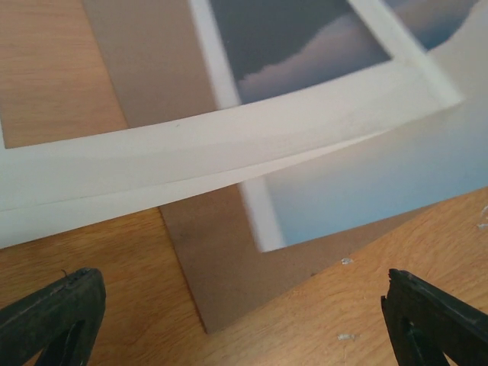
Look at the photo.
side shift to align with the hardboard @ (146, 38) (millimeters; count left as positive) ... 68
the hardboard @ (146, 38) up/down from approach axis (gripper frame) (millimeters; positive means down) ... -71
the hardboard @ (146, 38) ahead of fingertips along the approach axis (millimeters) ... 154
